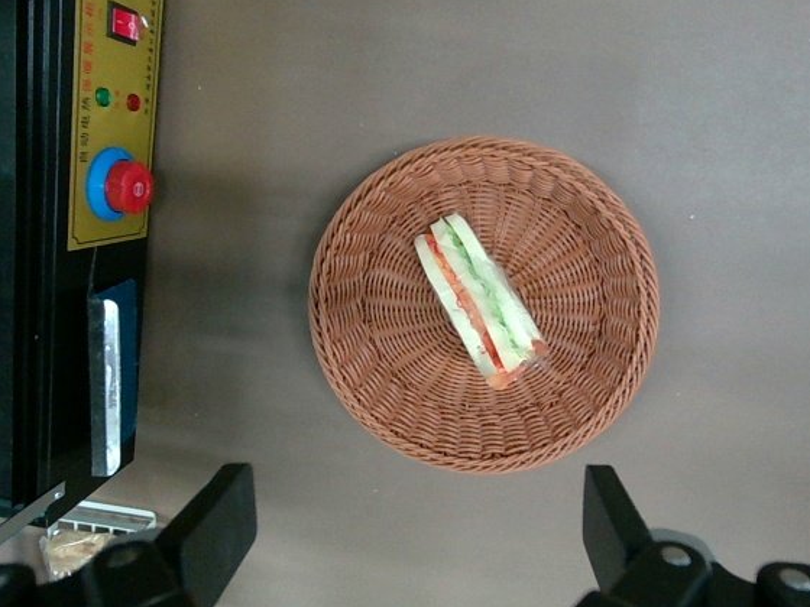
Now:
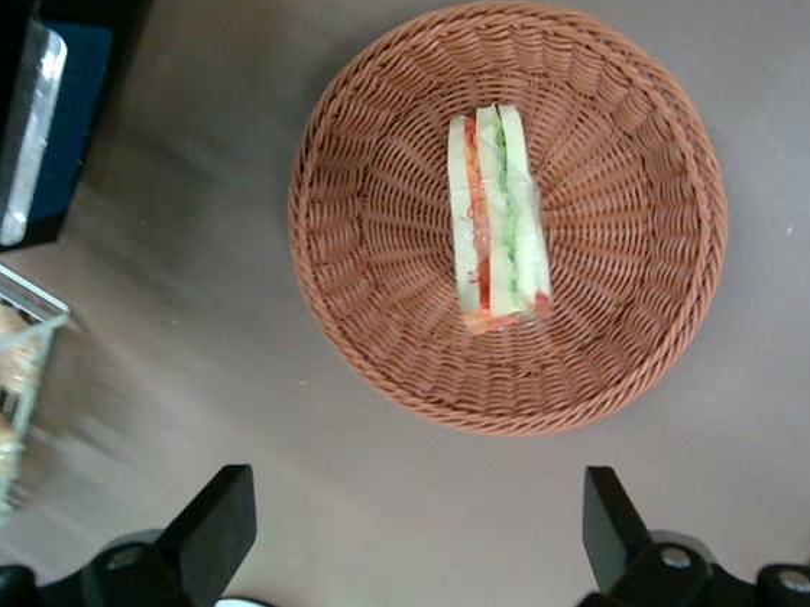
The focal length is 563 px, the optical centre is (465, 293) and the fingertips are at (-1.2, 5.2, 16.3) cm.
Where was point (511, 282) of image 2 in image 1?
[511, 341]
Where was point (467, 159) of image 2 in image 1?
[440, 265]
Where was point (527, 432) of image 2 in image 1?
[569, 450]
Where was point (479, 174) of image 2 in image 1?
[453, 273]
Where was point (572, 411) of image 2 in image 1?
[596, 418]
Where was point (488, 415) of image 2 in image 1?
[534, 449]
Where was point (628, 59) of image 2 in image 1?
[524, 153]
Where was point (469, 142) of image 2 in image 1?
[435, 252]
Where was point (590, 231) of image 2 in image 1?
[550, 278]
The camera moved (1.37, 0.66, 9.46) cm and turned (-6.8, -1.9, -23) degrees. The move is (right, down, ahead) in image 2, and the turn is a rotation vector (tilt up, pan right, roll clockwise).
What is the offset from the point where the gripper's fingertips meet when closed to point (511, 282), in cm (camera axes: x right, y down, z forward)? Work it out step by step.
Match in image 1: (511, 341)
Lens distortion: small
Corrected for the turn = (511, 341) rotated by (6.8, 1.9, 23) degrees = (520, 294)
Disparity in y = 294 - 282 = 12 px
Pixels from centre = 294 - 293 = 1 px
Depth = (focal length * move down - pixels from centre * move ahead) / disparity = (563 * 0.66 - 1 * 9.46) / 12 = (371.58 - 9.46) / 12 = 362.12 / 12 = 30.2 cm
Right of the camera = (x - centre x) * depth / focal length = (511 - 465) * 30.2 / 563 = 2.5 cm
Down from the camera = (y - centre y) * depth / focal length = (282 - 293) * 30.2 / 563 = -0.6 cm
From the fingertips = (right, down, depth) - fingertips = (2.5, -0.6, 30.2) - (-1.2, 5.2, 16.3) = (3.7, -5.8, 13.9) cm
Would the fingertips close on that exact spot? no
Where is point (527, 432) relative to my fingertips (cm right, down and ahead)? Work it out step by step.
Match in image 1: (569, 450)
Lens distortion: small
Corrected for the turn = (569, 450) rotated by (6.8, 1.9, 23) degrees = (530, 413)
Disparity in y = 413 - 432 = -19 px
Pixels from centre = 413 - 293 = 120 px
Depth = (focal length * move down - pixels from centre * move ahead) / disparity = (563 * 0.66 - 120 * 9.46) / (-19) = (371.58 - 1135.2) / (-19) = -763.62 / (-19) = 40.2 cm
Right of the camera = (x - centre x) * depth / focal length = (527 - 465) * 40.2 / 563 = 4.4 cm
Down from the camera = (y - centre y) * depth / focal length = (432 - 293) * 40.2 / 563 = 9.9 cm
From the fingertips = (right, down, depth) - fingertips = (4.4, 9.9, 40.2) - (-1.2, 5.2, 16.3) = (5.6, 4.7, 23.9) cm
Would the fingertips close on that exact spot? no
